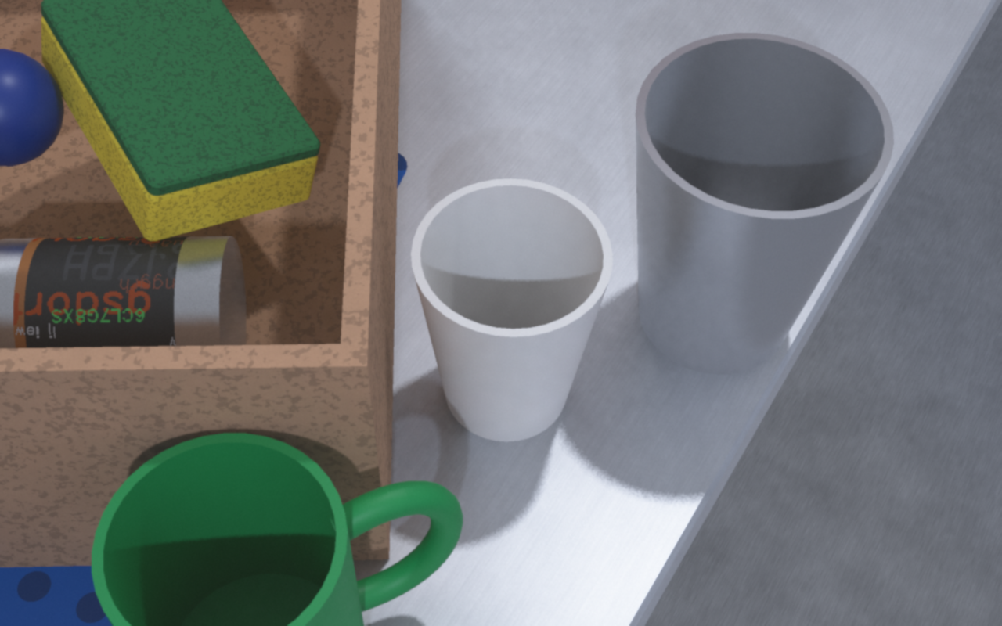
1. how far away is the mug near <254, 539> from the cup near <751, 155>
8.9 inches.
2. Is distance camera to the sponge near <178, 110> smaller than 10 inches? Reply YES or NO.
NO.
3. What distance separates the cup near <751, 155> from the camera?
18.7 inches.
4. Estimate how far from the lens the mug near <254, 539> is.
16.0 inches.
